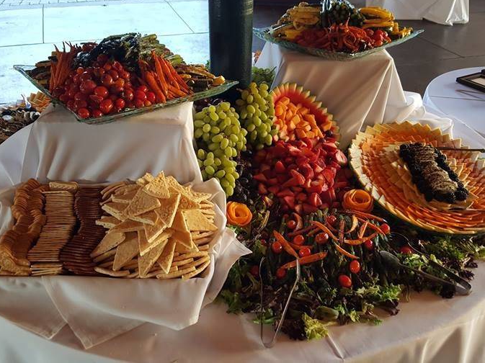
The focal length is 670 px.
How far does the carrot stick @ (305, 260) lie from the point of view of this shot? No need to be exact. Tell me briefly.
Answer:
Roughly 4 ft from the viewpoint.
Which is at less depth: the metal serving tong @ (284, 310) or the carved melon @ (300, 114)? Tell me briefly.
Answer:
It looks like the metal serving tong is nearer.
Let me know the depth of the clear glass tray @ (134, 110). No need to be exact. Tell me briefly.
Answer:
Around 4 ft.
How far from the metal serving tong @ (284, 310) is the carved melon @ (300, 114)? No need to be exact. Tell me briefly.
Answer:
It comes to 2 ft.
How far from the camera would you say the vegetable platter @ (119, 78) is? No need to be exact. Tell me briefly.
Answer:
Somewhere near 4 ft.
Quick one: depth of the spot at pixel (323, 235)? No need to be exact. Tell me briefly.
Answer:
Close to 4 ft.
